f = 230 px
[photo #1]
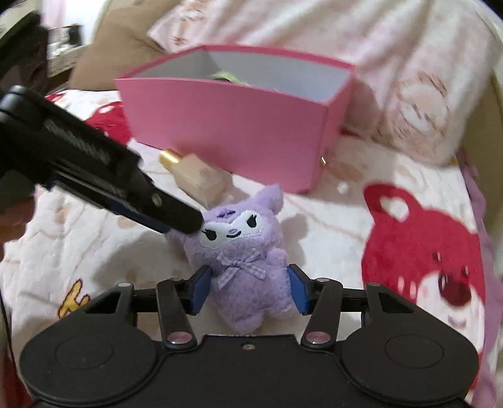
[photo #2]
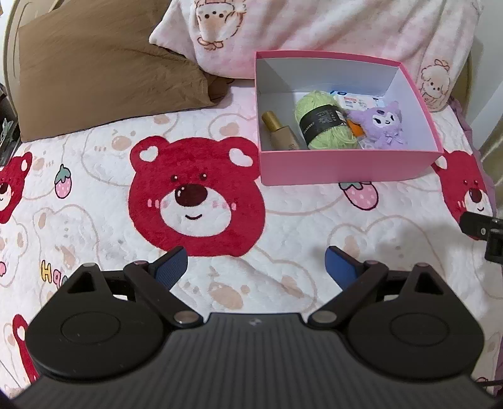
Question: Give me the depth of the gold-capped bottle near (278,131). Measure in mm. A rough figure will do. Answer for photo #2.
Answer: about 373 mm

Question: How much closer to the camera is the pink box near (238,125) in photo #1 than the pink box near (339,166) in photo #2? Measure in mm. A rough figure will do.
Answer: 102 mm

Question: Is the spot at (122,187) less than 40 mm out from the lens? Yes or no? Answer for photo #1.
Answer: no

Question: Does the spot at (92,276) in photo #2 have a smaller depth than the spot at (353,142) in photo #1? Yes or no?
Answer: yes

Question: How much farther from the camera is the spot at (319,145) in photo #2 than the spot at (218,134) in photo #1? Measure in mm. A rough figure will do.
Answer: 114 mm

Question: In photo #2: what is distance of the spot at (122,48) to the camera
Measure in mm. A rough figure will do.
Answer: about 330 mm

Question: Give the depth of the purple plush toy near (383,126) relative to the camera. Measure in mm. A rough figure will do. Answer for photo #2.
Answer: about 331 mm

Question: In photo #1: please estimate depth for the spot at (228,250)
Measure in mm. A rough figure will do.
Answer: about 139 mm

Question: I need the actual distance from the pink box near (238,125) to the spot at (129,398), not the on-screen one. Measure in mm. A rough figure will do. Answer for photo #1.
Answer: about 221 mm

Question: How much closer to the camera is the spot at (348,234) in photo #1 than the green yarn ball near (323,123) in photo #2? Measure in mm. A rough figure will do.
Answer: 126 mm

